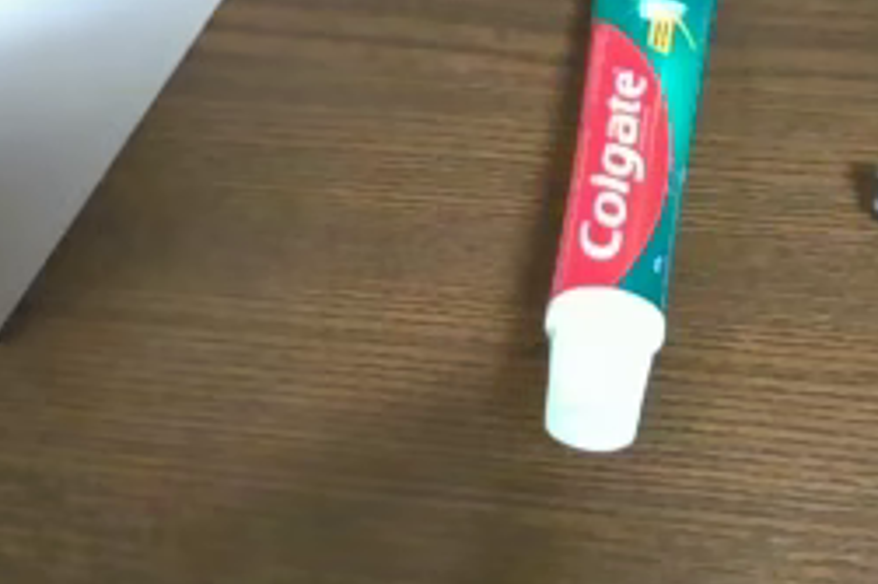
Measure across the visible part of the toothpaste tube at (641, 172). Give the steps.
True size ~ 2.2 cm
Opposite edges: (573, 164), (684, 178)
Size in the image = sqrt((684 - 573)**2 + (178 - 164)**2) = 112 px
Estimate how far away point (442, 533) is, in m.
0.197
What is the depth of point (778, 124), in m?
0.245
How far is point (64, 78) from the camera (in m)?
0.216
